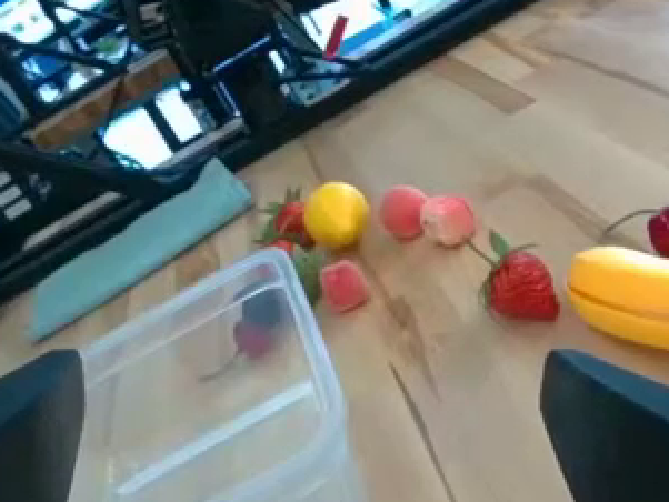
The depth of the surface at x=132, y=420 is 42.3 centimetres.
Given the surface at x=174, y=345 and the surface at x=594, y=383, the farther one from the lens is the surface at x=174, y=345.
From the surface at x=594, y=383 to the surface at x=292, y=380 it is 30.4 centimetres.
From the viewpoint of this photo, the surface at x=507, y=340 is 34.4 centimetres away.
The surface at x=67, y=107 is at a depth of 182.8 centimetres.
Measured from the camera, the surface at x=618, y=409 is 9.3 centimetres away.
